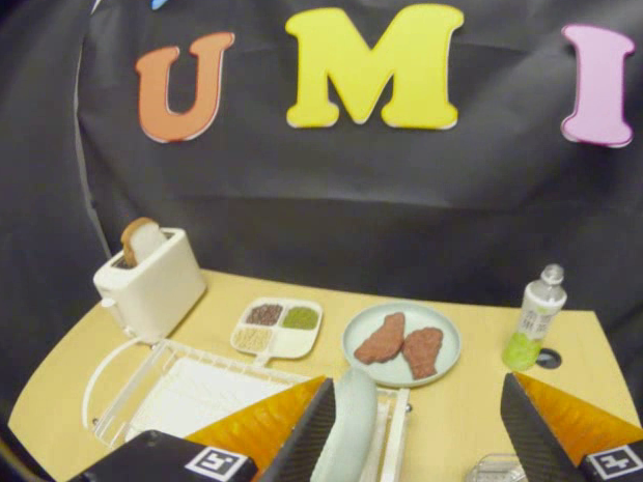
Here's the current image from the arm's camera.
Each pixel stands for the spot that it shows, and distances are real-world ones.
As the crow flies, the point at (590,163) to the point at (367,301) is fifty-eight centimetres.
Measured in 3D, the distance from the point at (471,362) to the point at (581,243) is forty-one centimetres.
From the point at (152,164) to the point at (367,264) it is sixty-eight centimetres.
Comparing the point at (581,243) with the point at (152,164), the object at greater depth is the point at (152,164).
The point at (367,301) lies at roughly sixty-seven centimetres from the camera.
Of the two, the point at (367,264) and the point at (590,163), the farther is the point at (367,264).
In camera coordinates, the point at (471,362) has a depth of forty-eight centimetres.
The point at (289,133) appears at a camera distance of sixty-nine centimetres.
